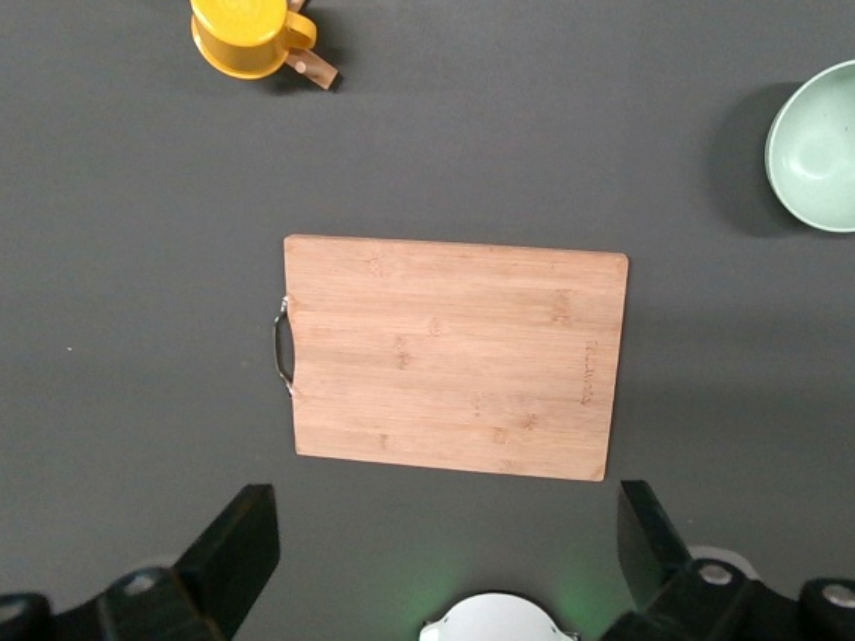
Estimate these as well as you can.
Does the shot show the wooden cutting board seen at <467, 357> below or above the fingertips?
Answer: above
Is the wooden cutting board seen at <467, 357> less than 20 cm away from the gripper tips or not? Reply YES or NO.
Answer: NO
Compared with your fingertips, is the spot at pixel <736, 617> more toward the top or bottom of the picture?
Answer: bottom
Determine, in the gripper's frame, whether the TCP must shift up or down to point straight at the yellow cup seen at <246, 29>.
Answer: up
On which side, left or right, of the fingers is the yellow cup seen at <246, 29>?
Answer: left
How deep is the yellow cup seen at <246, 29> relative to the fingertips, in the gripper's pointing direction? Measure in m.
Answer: 0.288
